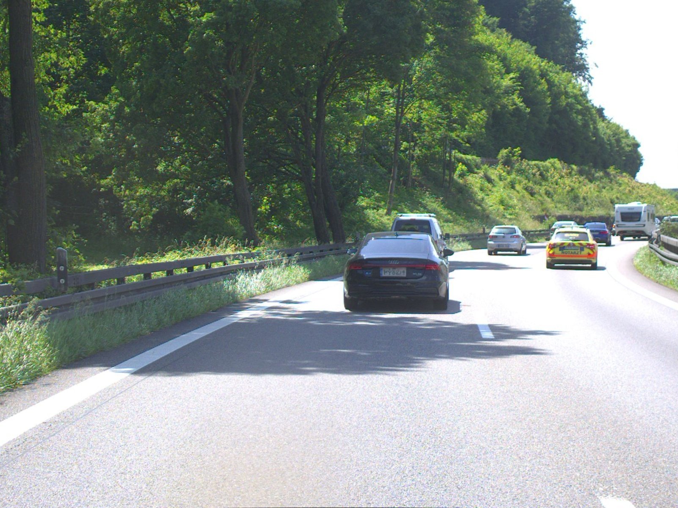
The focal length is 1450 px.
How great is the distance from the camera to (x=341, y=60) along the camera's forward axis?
57.5 metres

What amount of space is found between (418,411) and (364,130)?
6484cm

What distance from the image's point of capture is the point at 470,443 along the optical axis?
34.0 feet

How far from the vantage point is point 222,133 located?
49.8 metres

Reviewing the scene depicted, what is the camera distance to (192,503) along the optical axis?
314 inches

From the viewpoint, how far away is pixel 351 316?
2378 cm

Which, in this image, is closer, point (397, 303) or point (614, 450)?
point (614, 450)

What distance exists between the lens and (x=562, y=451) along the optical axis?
10058 millimetres

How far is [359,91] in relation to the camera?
76616 millimetres

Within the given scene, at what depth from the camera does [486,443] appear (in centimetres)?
1030

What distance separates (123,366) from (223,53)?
99.5 feet

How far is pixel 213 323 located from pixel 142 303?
4.82ft

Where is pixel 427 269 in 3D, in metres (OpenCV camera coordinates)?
(1.52, 0.27, 24.86)

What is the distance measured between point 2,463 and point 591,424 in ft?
15.7

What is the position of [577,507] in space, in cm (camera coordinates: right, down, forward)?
(132, 140, 806)

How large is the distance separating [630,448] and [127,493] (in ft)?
12.6

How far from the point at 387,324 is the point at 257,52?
2704 cm

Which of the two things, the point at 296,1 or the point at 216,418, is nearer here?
the point at 216,418

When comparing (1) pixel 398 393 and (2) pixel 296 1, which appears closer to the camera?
(1) pixel 398 393

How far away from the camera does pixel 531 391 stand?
13.8m

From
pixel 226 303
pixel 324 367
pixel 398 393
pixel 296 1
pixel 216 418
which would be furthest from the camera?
pixel 296 1

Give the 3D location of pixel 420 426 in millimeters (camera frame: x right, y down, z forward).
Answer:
(628, 1310, 11092)

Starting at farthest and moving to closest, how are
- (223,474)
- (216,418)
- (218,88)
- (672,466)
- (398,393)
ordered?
(218,88)
(398,393)
(216,418)
(672,466)
(223,474)
